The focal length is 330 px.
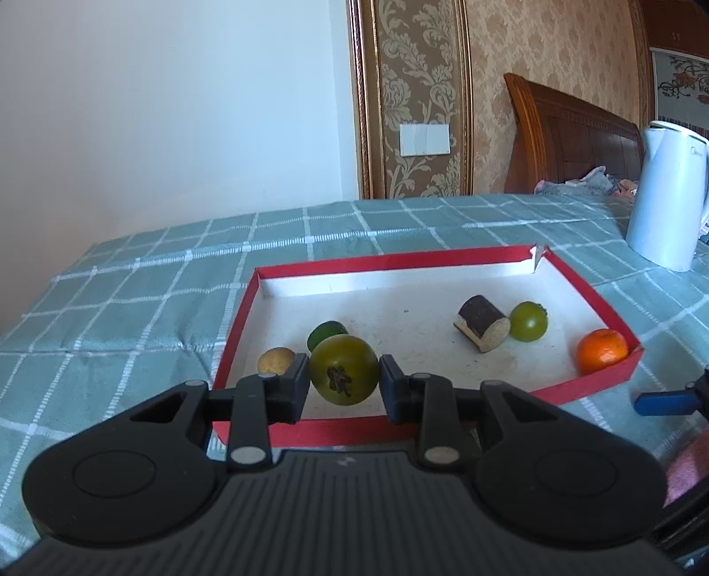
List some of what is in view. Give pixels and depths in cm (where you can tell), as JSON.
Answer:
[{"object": "white kettle", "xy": [665, 195]}, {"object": "wooden headboard", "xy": [572, 133], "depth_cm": 106.5}, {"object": "red tray", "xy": [399, 262], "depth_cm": 33.0}, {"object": "green tomato", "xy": [344, 363], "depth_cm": 13.5}]

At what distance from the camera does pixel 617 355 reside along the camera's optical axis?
0.18 m

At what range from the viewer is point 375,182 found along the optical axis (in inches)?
32.70

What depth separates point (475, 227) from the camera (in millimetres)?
481

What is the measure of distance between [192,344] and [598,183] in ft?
5.20

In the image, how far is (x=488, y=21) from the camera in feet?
2.64

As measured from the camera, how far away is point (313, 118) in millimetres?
787

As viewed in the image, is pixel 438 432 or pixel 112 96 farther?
pixel 112 96

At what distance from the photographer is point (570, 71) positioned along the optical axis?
1.06m

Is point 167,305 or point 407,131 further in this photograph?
point 407,131

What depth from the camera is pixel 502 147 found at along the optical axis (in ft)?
3.43

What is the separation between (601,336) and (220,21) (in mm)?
920

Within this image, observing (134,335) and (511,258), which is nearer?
(134,335)

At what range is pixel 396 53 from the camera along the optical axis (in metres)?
0.70

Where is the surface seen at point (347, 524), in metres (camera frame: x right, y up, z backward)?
(0.000, -0.039, -0.043)

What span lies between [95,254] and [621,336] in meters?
0.77

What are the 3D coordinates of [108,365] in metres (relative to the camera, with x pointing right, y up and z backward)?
(-0.220, -0.080, -0.242)
